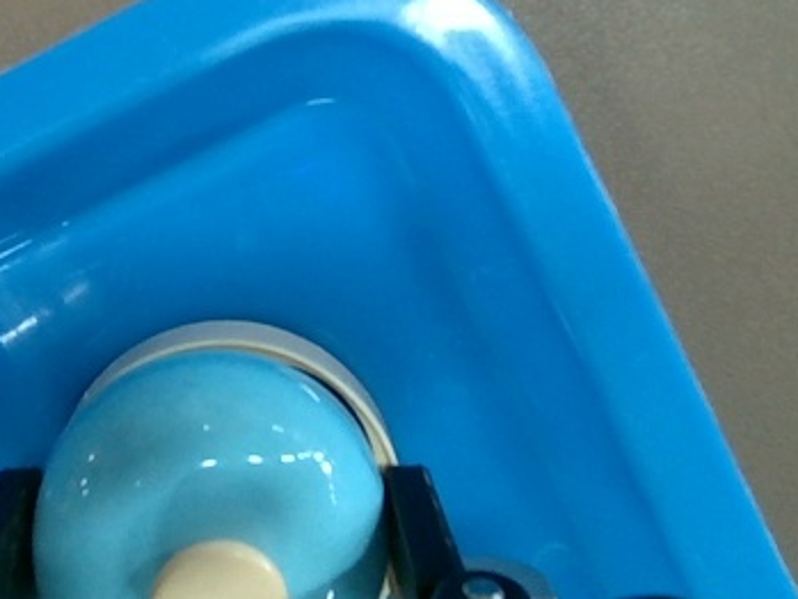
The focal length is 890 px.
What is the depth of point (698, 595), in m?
0.13
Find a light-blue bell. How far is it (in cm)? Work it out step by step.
Position in the image: (186, 453)
Edge pixels: (35, 521), (382, 521)
Size in pixels = 382 - 35 = 347 px
True size: about 5.2 cm
Distance from the camera = focal length * true size / size in pixels = 890 * 5.2 / 347 = 13.3 cm
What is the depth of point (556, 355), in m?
0.14
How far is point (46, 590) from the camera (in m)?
0.13
